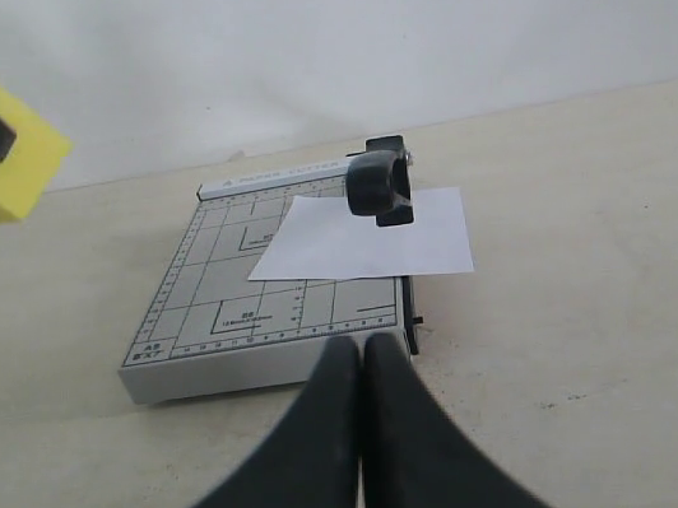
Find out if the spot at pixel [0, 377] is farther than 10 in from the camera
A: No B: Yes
B
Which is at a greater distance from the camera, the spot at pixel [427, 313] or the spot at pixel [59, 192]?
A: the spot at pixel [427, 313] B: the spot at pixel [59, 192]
B
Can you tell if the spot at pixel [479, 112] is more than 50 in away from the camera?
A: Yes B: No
B
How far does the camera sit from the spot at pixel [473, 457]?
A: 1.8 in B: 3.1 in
B
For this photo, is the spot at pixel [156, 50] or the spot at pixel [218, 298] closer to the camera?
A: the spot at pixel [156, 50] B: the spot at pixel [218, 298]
B
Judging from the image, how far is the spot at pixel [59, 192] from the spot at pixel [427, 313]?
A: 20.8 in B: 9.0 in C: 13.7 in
A
